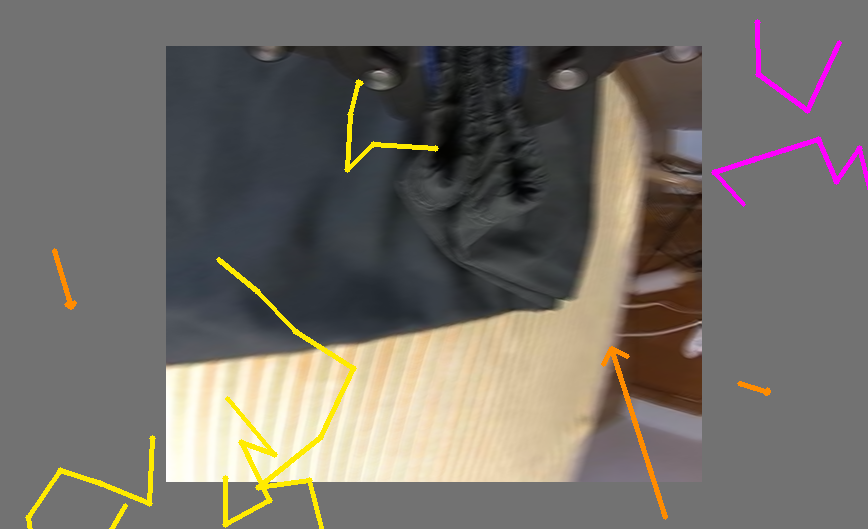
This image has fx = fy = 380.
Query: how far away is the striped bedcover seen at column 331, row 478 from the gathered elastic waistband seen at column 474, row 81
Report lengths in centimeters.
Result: 16.6
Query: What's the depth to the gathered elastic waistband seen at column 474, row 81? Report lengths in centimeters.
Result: 8.6
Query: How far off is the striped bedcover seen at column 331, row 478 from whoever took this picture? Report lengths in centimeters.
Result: 14.8
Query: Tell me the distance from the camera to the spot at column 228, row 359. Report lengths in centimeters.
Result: 11.4
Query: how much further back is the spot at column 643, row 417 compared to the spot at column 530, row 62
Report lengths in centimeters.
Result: 127.0
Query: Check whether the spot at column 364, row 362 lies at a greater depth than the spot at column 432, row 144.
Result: yes
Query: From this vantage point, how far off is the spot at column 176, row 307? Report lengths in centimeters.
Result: 9.9
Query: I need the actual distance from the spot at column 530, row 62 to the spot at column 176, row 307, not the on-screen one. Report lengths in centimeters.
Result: 12.1
